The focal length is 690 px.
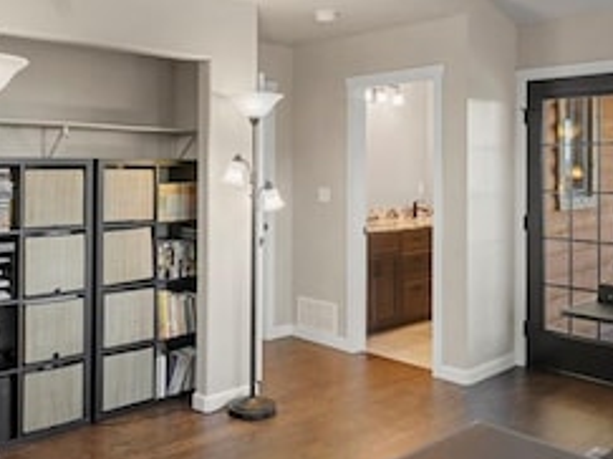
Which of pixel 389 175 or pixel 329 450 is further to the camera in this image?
pixel 389 175

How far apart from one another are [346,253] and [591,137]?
1975 millimetres

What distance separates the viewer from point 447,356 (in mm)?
4877

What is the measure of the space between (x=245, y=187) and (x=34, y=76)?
1392 mm

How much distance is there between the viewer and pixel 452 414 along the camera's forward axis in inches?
165

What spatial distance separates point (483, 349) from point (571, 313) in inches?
51.2

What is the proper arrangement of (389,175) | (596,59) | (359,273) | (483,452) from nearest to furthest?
(483,452) → (596,59) → (359,273) → (389,175)

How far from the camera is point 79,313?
12.5 ft

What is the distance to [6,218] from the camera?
11.7ft

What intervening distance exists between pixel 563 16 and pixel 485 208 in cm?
146

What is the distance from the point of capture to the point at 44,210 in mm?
3652

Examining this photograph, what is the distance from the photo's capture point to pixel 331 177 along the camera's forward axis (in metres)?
5.54

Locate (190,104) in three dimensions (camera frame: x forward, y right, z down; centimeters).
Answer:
(446, -76, -84)

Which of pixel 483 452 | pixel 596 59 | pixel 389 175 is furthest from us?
pixel 389 175

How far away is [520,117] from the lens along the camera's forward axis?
506 centimetres

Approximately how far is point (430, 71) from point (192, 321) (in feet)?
7.75

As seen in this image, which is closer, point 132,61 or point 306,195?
point 132,61

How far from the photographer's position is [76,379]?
3.86 m

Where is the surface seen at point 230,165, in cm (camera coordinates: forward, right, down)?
(409, -45, -40)

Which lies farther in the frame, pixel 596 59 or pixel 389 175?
pixel 389 175

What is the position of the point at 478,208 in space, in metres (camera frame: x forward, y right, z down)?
(4.76, 1.18, -0.17)

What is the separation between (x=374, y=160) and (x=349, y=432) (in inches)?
137

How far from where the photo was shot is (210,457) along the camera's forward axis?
3561mm
